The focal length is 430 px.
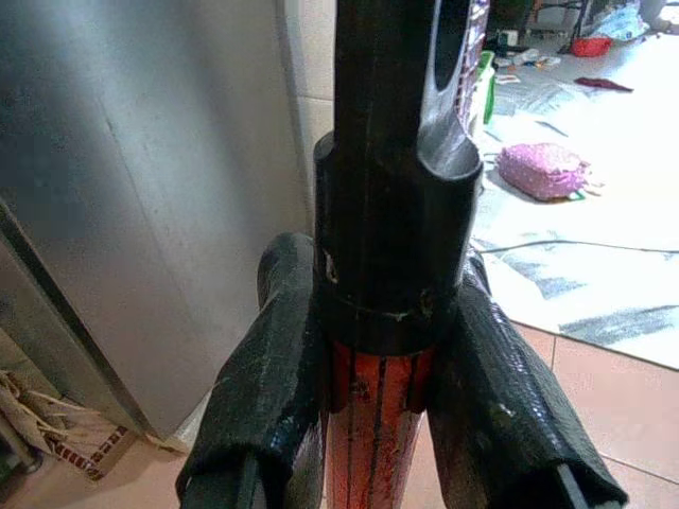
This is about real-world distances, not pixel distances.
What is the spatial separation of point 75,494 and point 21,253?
55.1 centimetres

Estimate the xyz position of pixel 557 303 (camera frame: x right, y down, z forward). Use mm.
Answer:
(545, 125, 1099)

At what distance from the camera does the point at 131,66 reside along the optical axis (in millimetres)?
548

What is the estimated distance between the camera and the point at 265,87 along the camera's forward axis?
81.5 centimetres

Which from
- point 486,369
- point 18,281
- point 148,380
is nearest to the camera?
point 486,369

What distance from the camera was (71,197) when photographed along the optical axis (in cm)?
51.8

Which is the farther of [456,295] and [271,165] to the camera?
[271,165]

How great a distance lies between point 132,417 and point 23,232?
41.3 centimetres

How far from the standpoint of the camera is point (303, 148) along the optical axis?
3.242 ft

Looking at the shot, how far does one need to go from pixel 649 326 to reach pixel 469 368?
1.21m

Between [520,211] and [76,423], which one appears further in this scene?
[520,211]

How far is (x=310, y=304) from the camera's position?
7.3 cm

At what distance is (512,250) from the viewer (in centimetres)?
126.8

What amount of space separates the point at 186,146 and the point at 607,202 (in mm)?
1361

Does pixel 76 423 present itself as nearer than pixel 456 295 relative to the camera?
No

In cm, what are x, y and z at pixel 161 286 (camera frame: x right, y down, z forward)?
(-28.5, 5.1, 68.1)

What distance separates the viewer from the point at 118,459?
847 millimetres

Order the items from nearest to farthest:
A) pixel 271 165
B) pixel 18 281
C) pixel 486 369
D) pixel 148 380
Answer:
pixel 486 369 < pixel 18 281 < pixel 148 380 < pixel 271 165

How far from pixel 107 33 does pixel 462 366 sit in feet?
1.99

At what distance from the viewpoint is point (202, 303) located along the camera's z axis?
776 mm

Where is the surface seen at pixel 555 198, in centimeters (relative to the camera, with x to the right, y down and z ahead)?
(71.9, -18.9, 146.3)

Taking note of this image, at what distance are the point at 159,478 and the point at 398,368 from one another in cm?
92.3

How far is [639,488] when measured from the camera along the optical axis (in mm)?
763
